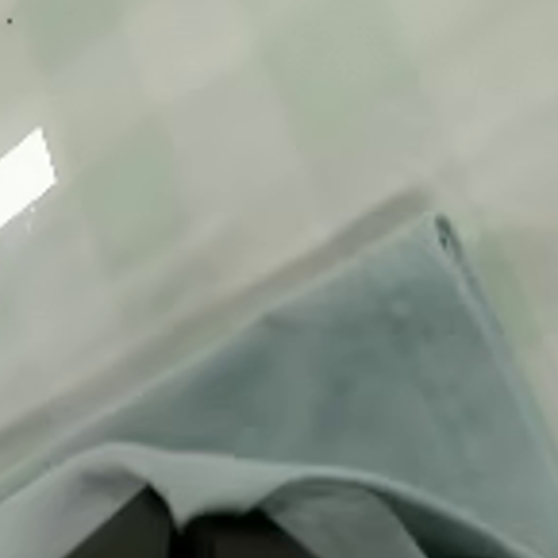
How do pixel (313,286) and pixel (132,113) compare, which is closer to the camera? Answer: Pixel (313,286)
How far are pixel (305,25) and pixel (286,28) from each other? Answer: About 0.7 centimetres
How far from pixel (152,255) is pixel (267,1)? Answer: About 8.8 centimetres
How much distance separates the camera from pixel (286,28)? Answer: About 27.8 centimetres
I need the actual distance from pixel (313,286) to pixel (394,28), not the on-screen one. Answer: About 7.7 centimetres
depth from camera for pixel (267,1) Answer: About 28.2 centimetres
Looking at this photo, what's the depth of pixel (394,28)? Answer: About 25.9 centimetres
